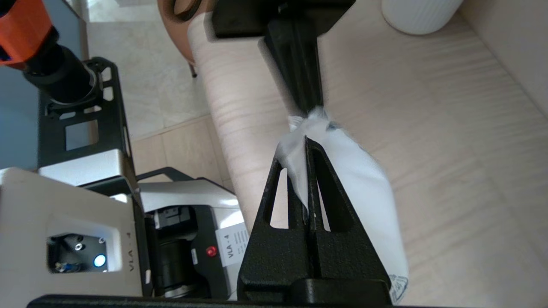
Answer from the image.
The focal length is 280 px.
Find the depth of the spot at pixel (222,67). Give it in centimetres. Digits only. 36.1
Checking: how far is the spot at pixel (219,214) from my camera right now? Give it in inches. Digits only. 32.5
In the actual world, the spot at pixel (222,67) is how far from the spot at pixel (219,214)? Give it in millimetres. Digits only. 559
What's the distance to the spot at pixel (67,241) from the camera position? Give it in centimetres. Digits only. 45.8
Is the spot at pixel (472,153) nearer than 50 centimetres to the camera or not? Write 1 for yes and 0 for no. 1
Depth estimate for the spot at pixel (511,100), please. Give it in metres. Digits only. 0.317
